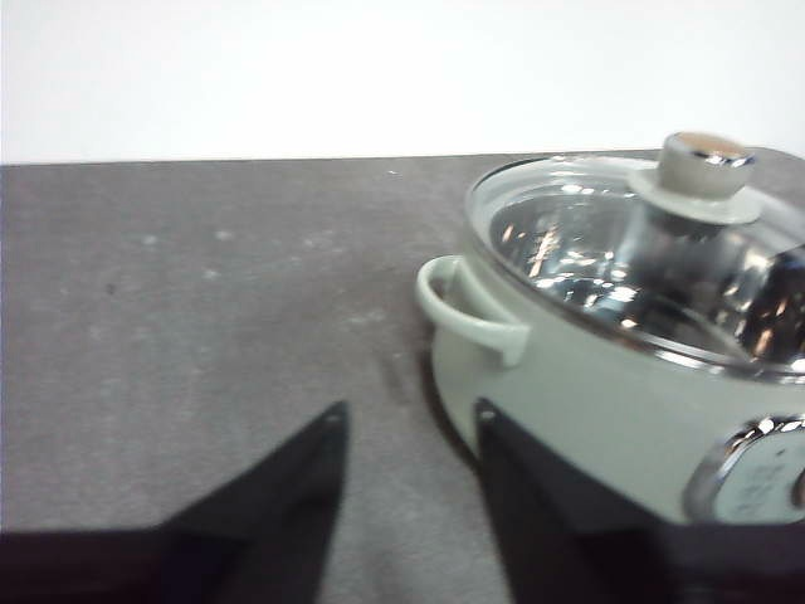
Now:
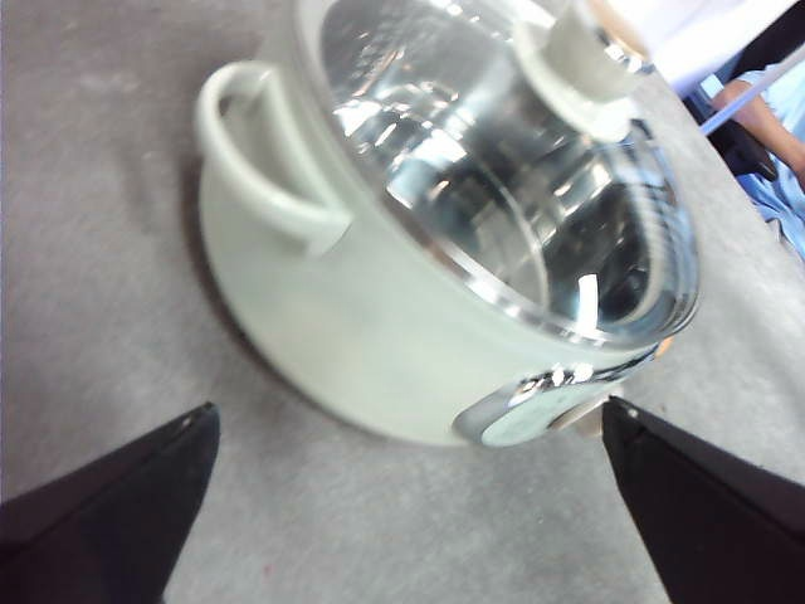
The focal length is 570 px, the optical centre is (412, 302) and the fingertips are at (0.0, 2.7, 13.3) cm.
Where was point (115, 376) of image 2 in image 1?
[390, 506]
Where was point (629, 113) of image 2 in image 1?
[753, 197]
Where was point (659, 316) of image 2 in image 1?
out of view
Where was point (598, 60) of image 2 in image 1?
[703, 169]
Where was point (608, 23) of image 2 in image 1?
[698, 144]
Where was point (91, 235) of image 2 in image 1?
[366, 413]
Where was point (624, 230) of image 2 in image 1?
[802, 297]
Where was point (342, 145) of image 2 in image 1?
[514, 276]
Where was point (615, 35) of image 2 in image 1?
[709, 149]
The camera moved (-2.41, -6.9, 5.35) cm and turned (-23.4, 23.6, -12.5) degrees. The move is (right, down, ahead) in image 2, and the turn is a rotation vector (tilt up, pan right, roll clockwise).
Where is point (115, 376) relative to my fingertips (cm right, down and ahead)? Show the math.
Same point in image 1: (390, 506)
Lens distortion: small
Corrected for the turn = (390, 506) rotated by (23.4, -23.6, 12.5) degrees = (122, 235)
Shift in y = 235 - 376 = -141 px
Pixels from centre = 235 - 302 = -67 px
Depth = (focal length · move down - pixels from centre · move ahead) / shift = (570 · (-6.9) - (-67) · 5.35) / (-141) = (-3933 - (-358.45)) / (-141) = -3574.55 / (-141) = 25.4 cm
Right of the camera = (x - centre x) · depth / focal length = (115 - 412) · 25.4 / 570 = -13.2 cm
Down from the camera = (y - centre y) · depth / focal length = (376 - 302) · 25.4 / 570 = 3.3 cm
Offset = (right, down, depth) - fingertips = (-13.2, 3.3, 25.4) - (0.0, 2.7, 13.3) = (-13.2, 0.6, 12.1) cm
Between the fingers? no
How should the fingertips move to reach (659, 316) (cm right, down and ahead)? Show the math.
Same point in image 1: out of view, so can't triangulate
Depth ≈ 26.1 cm
Right of the camera = (x - centre x) · depth / focal length = (659 - 412) · 26.1 / 570 = 11.3 cm
Down from the camera = (y - centre y) · depth / focal length = (316 - 302) · 26.1 / 570 = 0.6 cm
Offset = (right, down, depth) - fingertips = (11.3, 0.6, 26.1) - (0.0, 2.7, 13.3) = (11.3, -2.1, 12.8) cm
Between the fingers? no
